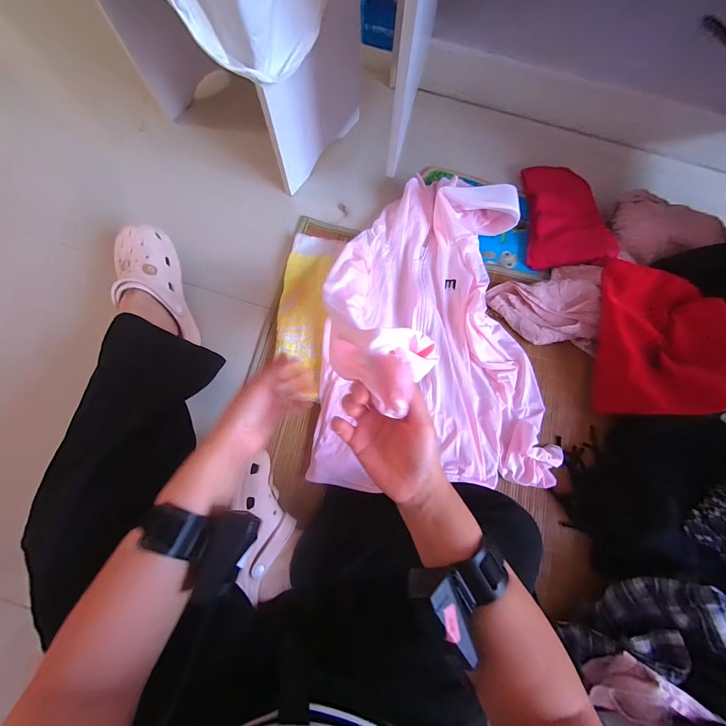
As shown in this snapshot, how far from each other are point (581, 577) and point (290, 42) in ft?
3.093

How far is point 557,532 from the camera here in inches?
21.03

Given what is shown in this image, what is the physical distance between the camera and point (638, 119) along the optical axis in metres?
0.872

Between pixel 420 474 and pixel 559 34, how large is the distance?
141.8 cm

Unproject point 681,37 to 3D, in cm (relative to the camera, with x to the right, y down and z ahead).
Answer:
(78.6, -80.4, 76.1)

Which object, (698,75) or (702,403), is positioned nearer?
(702,403)

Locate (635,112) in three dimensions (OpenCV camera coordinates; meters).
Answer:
(0.773, -0.713, 0.876)

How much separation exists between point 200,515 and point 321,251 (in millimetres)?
507

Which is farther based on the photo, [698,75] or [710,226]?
[698,75]

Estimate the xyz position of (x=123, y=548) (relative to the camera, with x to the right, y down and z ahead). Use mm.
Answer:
(-196, 152, 253)

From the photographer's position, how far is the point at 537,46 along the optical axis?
1.001 m

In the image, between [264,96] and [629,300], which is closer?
[264,96]

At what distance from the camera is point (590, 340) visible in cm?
59.5

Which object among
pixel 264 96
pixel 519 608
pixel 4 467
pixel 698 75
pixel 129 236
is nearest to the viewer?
pixel 519 608

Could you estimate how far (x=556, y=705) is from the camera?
0.728 feet

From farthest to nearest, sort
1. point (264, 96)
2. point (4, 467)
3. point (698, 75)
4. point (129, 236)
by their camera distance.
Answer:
point (698, 75) → point (4, 467) → point (129, 236) → point (264, 96)

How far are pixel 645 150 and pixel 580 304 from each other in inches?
24.03

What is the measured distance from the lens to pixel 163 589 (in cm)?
26.0

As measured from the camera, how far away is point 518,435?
1.806 feet

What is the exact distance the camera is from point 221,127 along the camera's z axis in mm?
825

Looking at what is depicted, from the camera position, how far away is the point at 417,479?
0.277 m

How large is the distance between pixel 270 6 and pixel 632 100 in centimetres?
105.0

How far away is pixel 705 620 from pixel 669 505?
0.136 metres
